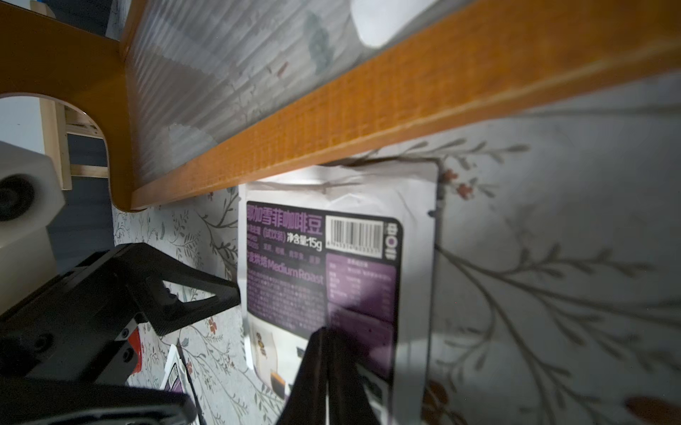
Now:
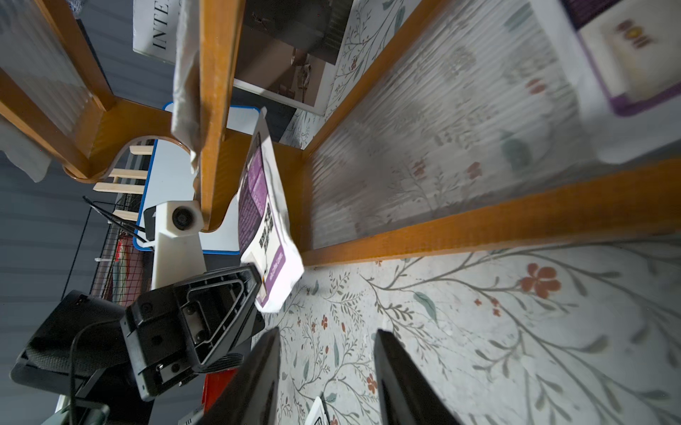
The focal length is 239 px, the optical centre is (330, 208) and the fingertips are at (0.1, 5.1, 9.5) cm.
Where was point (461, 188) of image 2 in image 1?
[270, 90]
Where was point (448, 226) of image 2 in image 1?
[240, 146]
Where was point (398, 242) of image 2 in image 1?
[203, 170]
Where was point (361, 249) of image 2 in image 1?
[176, 183]
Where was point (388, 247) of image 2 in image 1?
[195, 178]
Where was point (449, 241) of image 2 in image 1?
[239, 166]
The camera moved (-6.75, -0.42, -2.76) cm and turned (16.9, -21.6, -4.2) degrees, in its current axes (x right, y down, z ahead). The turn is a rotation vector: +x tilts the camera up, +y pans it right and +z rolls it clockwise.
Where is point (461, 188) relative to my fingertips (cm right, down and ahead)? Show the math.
In image 1: (270, 90)
Lens distortion: small
Corrected for the turn = (270, 90) rotated by (-16.9, 21.6, 4.2) degrees = (369, 170)
Parallax in x = 369 - 461 = -92 px
Pixels from centre = 369 - 330 = 39 px
Depth = (focal length * move right - pixels from centre * move ahead) / parallax = (239 * (-6.75) - 39 * (-2.76)) / (-92) = (-1613.25 - (-107.64)) / (-92) = -1505.61 / (-92) = 16.4 cm
Right of the camera = (x - centre x) * depth / focal length = (461 - 330) * 16.4 / 239 = 9.0 cm
Down from the camera = (y - centre y) * depth / focal length = (188 - 208) * 16.4 / 239 = -1.4 cm
From the fingertips = (right, down, depth) - fingertips = (9.0, -1.4, 16.4) - (0.1, 5.1, 9.5) = (8.9, -6.5, 6.9) cm
Between the fingers? no
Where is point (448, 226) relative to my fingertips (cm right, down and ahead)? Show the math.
In image 1: (240, 146)
Lens distortion: small
Corrected for the turn = (240, 146) rotated by (-16.9, 21.6, 4.2) degrees = (338, 217)
Parallax in x = 338 - 448 = -110 px
Pixels from centre = 338 - 330 = 8 px
Depth = (focal length * move right - pixels from centre * move ahead) / parallax = (239 * (-6.75) - 8 * (-2.76)) / (-110) = (-1613.25 - (-22.08)) / (-110) = -1591.17 / (-110) = 14.5 cm
Right of the camera = (x - centre x) * depth / focal length = (448 - 330) * 14.5 / 239 = 7.2 cm
Down from the camera = (y - centre y) * depth / focal length = (226 - 208) * 14.5 / 239 = 1.1 cm
From the fingertips = (right, down, depth) - fingertips = (7.2, 1.1, 14.5) - (0.1, 5.1, 9.5) = (7.1, -4.0, 5.0) cm
Between the fingers? no
